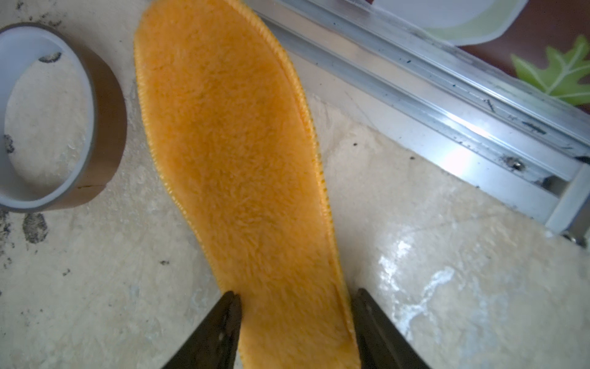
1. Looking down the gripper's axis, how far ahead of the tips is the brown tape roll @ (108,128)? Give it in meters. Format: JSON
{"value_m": 0.041}
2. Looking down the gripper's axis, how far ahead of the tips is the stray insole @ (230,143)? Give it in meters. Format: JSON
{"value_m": 0.031}
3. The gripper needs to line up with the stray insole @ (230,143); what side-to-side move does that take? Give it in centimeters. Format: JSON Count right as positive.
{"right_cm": -3.0}
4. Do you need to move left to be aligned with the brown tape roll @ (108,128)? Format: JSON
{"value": true}
